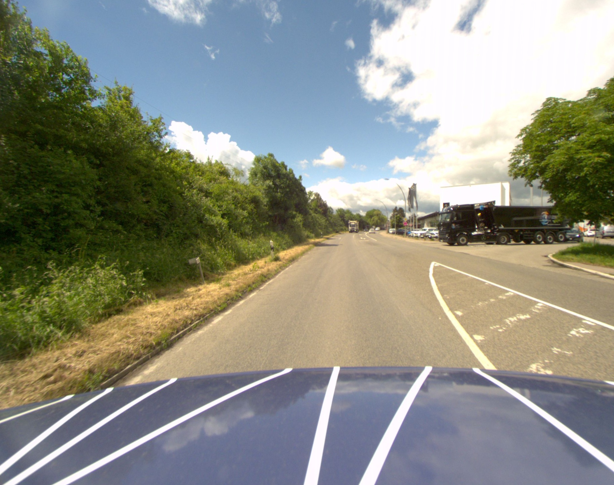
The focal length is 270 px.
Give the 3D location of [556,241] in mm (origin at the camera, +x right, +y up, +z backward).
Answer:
(24039, 93, -23466)

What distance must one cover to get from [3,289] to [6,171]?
2507mm

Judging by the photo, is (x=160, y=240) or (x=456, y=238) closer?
(x=160, y=240)

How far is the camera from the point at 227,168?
2293 cm

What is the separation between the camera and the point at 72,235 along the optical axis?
746 cm

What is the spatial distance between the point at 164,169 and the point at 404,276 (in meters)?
10.4

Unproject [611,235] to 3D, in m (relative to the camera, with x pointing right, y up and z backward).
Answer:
(42.90, 0.93, -33.52)

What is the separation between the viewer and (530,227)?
22807 millimetres

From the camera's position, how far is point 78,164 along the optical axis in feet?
27.1

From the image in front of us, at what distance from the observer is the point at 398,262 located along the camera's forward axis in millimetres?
12351

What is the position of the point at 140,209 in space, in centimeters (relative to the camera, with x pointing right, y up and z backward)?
(-557, 116, -993)

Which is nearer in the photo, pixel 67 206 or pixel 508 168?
pixel 67 206

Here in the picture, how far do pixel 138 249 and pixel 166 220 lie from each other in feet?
6.52

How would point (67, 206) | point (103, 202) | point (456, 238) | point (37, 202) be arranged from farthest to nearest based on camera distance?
1. point (456, 238)
2. point (103, 202)
3. point (67, 206)
4. point (37, 202)

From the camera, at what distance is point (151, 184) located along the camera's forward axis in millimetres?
10970

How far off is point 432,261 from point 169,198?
12.0 meters

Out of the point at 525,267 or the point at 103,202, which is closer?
the point at 103,202

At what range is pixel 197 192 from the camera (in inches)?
640

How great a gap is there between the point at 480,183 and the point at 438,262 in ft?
175

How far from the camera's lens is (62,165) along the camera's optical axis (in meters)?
7.62

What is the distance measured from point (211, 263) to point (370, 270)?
19.1 feet

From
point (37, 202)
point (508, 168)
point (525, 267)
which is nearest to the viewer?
point (37, 202)

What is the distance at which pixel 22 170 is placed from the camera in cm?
705
